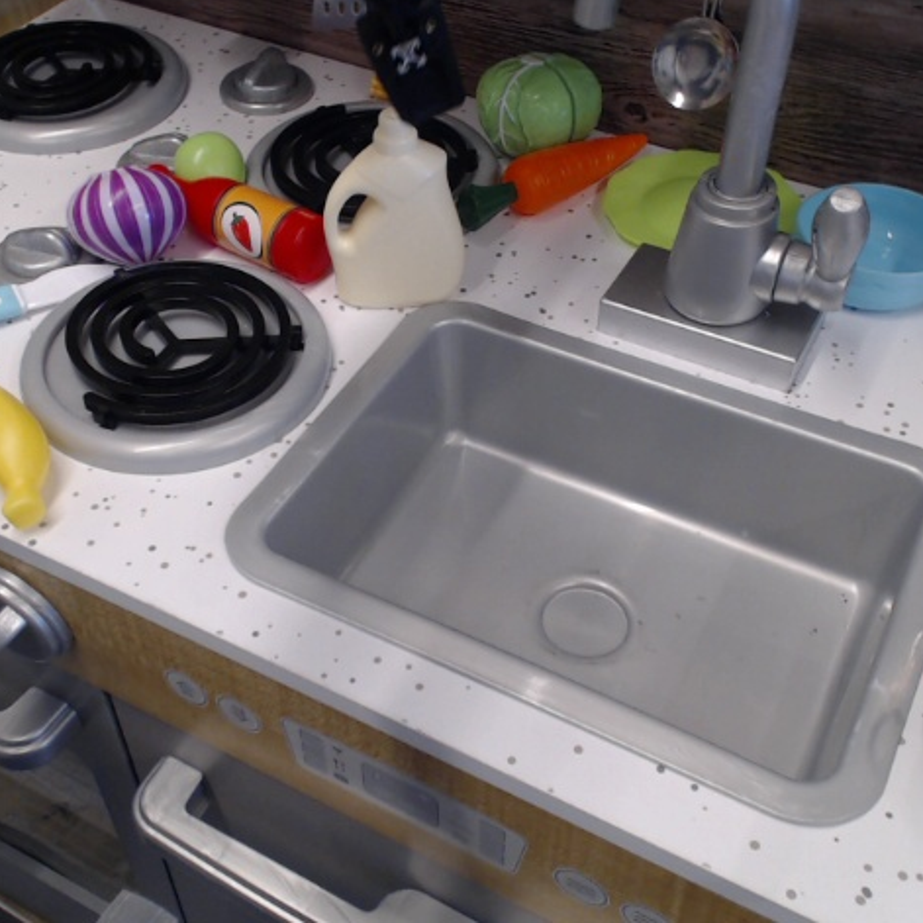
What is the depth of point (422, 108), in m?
0.45
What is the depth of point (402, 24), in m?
0.40
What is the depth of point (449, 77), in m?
0.43
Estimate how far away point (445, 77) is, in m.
0.44
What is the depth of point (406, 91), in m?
0.44
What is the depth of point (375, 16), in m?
0.41
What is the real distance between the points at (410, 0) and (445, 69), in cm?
2.9
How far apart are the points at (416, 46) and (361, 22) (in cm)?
2.2
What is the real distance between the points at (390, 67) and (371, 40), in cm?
1.3
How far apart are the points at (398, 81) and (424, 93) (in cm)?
1.1
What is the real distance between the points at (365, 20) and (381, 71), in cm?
1.9
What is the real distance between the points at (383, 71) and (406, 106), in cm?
2.2
